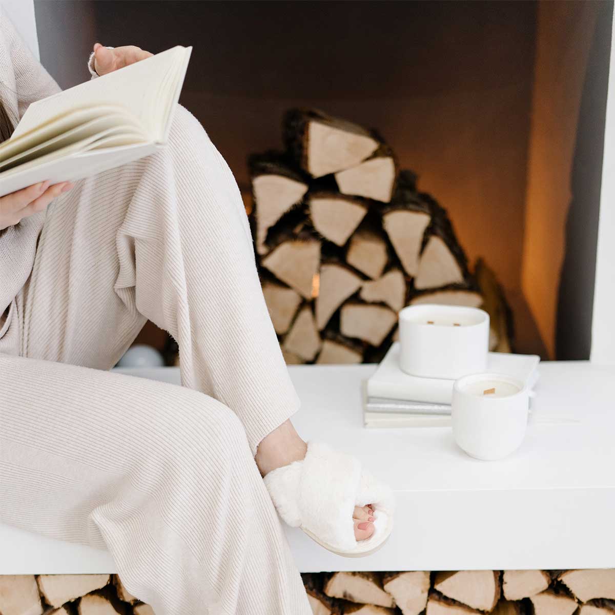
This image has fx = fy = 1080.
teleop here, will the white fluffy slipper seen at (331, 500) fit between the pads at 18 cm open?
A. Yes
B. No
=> A
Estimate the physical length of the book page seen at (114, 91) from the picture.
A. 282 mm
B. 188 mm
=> B
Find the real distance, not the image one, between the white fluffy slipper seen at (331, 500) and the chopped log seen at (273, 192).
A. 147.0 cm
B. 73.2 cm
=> B
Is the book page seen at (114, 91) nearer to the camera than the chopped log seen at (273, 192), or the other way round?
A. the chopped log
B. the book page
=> B
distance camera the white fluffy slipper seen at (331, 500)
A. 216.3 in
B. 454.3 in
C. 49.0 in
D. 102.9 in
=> C
